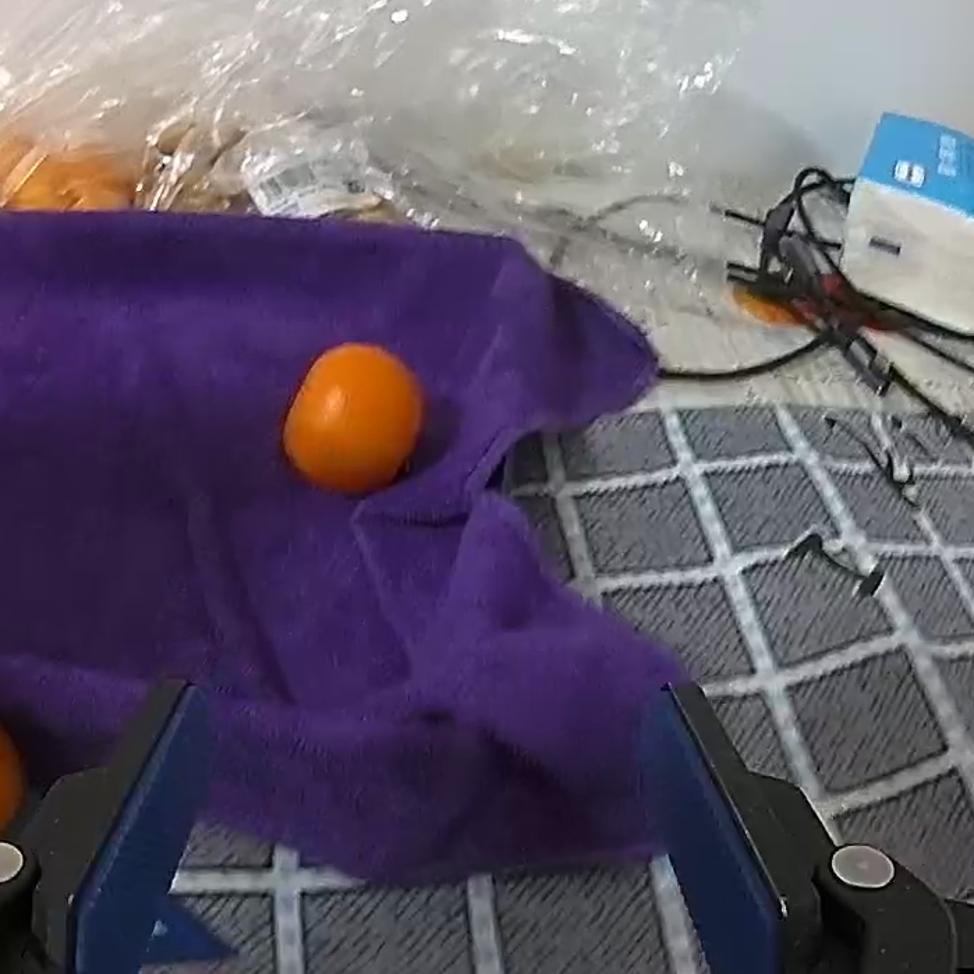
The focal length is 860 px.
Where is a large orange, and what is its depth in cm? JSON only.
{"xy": [358, 404], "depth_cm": 24.1}
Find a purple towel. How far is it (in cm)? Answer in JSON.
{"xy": [57, 512], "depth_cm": 24.9}
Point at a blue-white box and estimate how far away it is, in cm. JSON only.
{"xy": [932, 229], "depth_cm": 32.8}
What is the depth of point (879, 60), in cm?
42.5
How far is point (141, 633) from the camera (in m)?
0.219
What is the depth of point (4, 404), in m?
0.284
